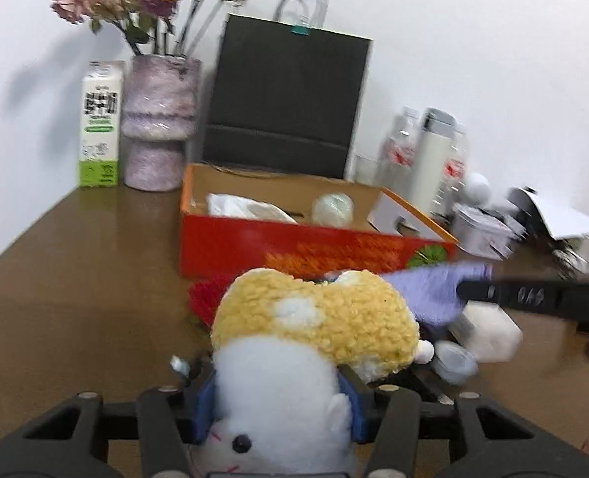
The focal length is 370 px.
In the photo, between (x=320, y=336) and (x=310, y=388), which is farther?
(x=320, y=336)

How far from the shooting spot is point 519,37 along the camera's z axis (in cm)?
68.3

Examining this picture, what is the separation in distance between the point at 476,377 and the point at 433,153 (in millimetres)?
443

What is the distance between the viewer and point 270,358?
12.1 centimetres

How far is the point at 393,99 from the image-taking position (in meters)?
0.72

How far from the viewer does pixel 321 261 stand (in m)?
0.39

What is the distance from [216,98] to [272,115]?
0.10 meters

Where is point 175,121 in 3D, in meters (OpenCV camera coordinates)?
(-0.194, -0.198, 0.573)

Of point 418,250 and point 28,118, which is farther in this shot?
point 28,118

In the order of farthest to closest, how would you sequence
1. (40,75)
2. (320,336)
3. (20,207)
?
1. (20,207)
2. (40,75)
3. (320,336)

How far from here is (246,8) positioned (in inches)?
23.98

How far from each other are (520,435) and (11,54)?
0.93 metres

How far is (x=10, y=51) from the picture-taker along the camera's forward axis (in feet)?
1.77

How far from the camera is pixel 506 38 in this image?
68.3 centimetres

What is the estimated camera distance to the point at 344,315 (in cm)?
14.4

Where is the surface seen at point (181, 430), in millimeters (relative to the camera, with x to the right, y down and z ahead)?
(-31, 51, 87)

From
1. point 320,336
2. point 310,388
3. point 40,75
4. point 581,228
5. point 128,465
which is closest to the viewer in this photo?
point 310,388

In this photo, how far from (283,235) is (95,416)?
30.2 centimetres

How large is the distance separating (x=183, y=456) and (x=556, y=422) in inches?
13.82

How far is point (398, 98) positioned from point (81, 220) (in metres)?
0.64

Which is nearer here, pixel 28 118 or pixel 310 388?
pixel 310 388

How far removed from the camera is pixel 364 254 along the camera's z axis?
402mm

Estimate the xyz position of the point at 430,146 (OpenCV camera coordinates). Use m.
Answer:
(0.245, -0.172, 0.626)
